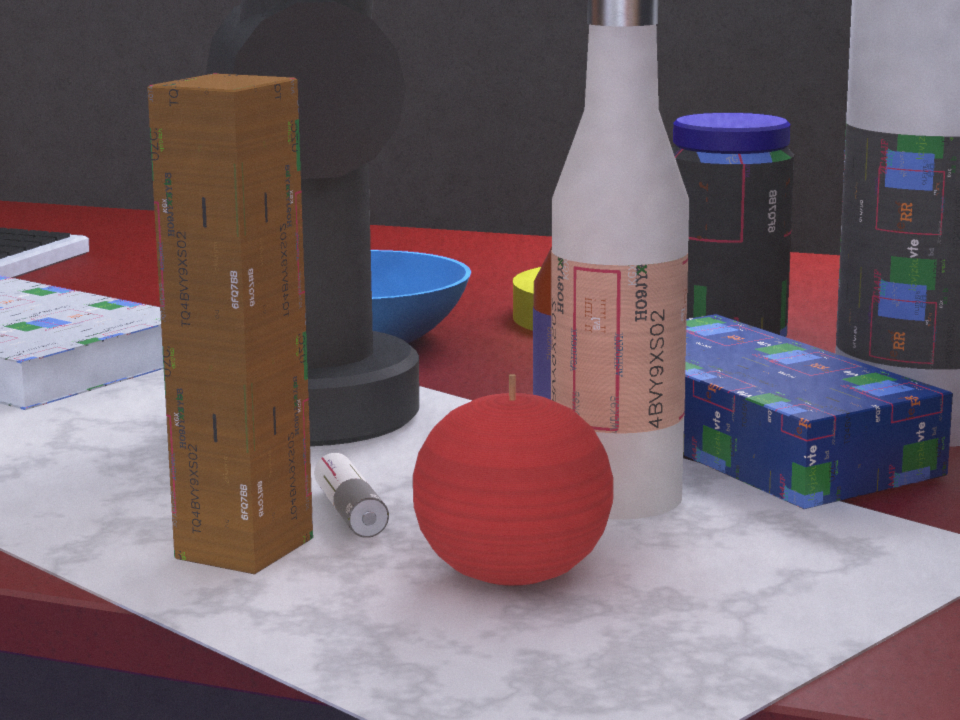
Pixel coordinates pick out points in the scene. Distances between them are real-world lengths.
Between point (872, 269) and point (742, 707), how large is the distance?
33.1 centimetres

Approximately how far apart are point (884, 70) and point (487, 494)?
1.051 ft

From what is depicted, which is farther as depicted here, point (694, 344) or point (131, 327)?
point (131, 327)

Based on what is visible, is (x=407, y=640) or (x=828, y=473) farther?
(x=828, y=473)

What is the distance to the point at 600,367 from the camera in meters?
0.775

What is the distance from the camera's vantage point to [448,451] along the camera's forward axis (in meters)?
0.694

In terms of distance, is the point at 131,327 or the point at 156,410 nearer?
the point at 156,410

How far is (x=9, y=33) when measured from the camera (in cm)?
152.6

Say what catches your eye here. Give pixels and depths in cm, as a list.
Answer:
- box [232,316]: 70.6 cm

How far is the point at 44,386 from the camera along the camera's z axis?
96.9cm

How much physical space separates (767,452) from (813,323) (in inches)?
12.97

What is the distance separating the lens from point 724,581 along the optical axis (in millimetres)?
723

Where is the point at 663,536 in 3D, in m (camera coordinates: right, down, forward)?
(0.079, 0.076, 0.772)

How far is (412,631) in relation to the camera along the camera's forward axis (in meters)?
0.678

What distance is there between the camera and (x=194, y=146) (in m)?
0.694

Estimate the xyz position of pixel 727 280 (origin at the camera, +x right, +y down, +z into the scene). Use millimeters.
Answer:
(144, -46, 1043)

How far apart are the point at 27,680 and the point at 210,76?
1.109m

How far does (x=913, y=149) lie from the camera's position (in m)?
0.856
